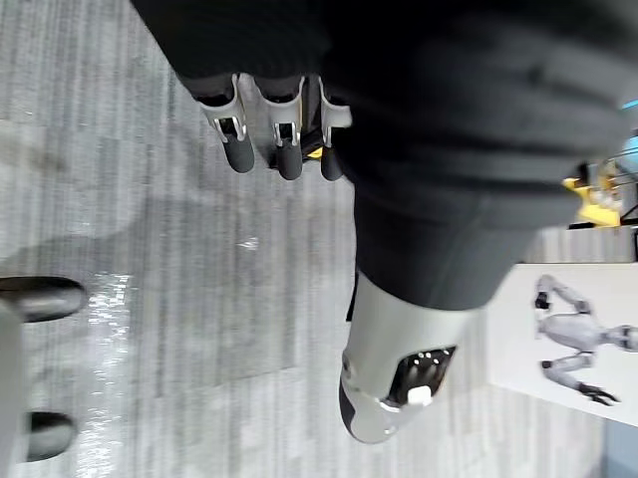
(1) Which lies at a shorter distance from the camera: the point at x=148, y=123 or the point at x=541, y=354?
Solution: the point at x=148, y=123
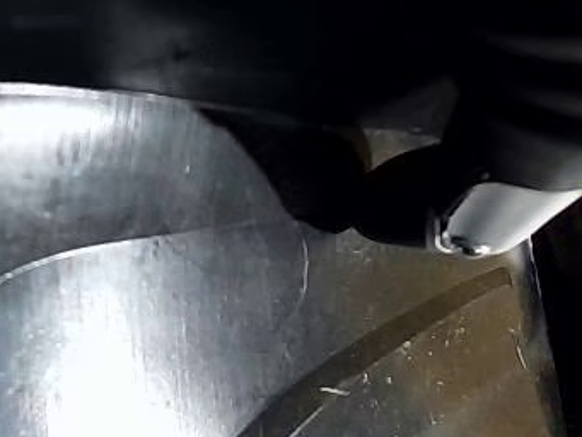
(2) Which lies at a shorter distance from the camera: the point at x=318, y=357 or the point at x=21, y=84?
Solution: the point at x=21, y=84
